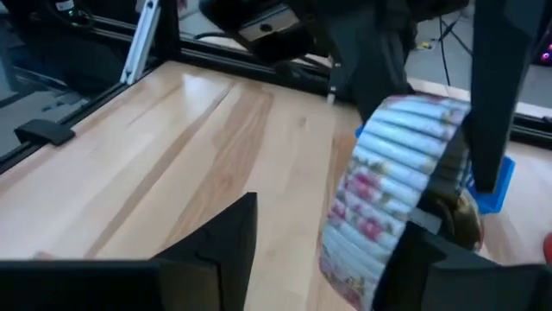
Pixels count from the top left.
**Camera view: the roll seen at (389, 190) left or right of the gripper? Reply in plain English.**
In this image, the roll seen at (389, 190) sits on the gripper's right.

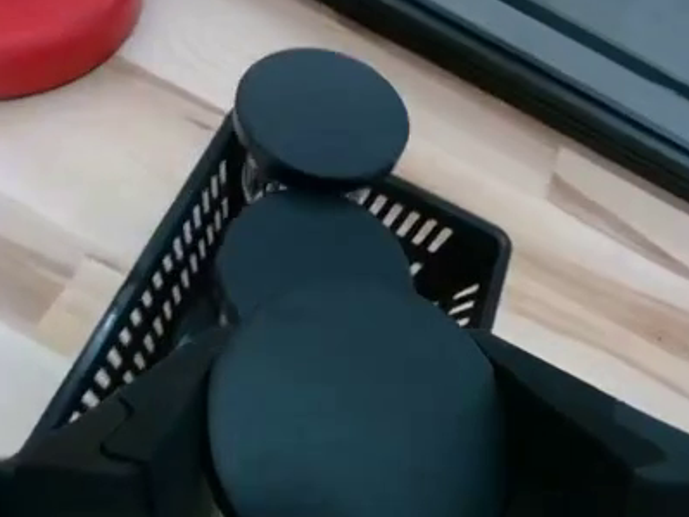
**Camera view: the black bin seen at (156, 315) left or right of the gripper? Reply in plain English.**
In this image, the black bin seen at (156, 315) sits on the gripper's left.

